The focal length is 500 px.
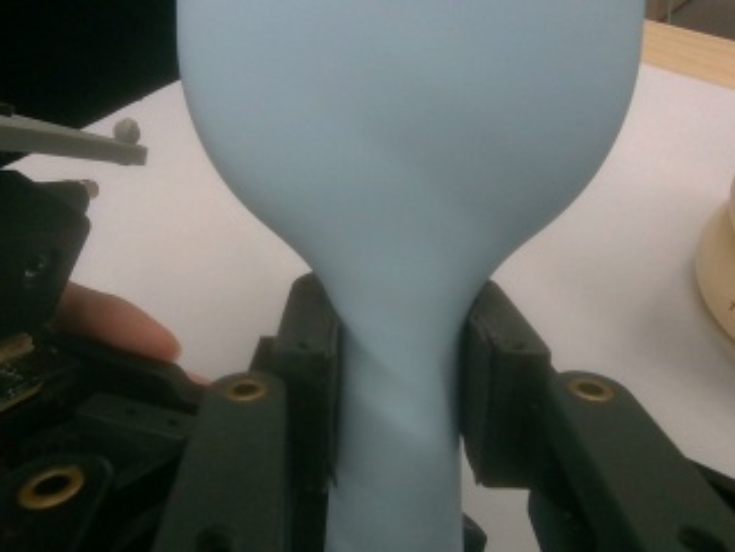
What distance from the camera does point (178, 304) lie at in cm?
24.8

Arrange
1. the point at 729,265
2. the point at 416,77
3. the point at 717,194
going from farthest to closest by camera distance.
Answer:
the point at 717,194 → the point at 729,265 → the point at 416,77

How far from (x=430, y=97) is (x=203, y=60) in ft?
0.11

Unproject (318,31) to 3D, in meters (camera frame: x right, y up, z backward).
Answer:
(-0.007, 0.033, -0.067)

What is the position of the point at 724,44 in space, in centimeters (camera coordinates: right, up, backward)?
(26.2, 17.0, -37.6)

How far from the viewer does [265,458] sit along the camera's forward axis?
2.16 inches

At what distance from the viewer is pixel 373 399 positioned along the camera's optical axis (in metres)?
0.08

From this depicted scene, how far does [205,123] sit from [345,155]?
0.073ft

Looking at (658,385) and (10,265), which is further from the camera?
(658,385)

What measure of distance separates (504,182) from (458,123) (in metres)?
0.01

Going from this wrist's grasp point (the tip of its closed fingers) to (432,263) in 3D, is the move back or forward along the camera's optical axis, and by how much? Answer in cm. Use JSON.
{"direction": "back", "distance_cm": 3.2}

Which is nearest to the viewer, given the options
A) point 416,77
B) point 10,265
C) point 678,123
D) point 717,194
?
point 416,77

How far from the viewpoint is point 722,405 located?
187mm

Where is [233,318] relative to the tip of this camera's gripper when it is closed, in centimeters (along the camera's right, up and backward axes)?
(-6.9, -1.4, -12.6)

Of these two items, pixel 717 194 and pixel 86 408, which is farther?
pixel 717 194

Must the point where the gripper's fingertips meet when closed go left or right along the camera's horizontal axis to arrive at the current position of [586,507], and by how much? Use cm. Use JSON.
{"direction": "right", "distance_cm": 2.0}

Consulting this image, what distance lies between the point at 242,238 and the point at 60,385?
0.555ft

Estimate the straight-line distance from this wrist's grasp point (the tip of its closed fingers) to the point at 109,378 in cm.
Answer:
7.3

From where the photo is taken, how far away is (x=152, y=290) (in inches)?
10.04

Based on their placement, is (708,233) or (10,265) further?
(708,233)

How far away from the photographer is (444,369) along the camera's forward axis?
0.278 feet

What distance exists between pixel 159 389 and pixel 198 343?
0.11 meters

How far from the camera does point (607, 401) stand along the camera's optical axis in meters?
0.07

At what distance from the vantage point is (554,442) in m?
0.07

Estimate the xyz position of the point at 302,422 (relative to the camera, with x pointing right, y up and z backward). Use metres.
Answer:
(-0.010, -0.021, -0.072)

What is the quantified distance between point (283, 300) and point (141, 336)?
112mm

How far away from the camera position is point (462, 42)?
0.07 m
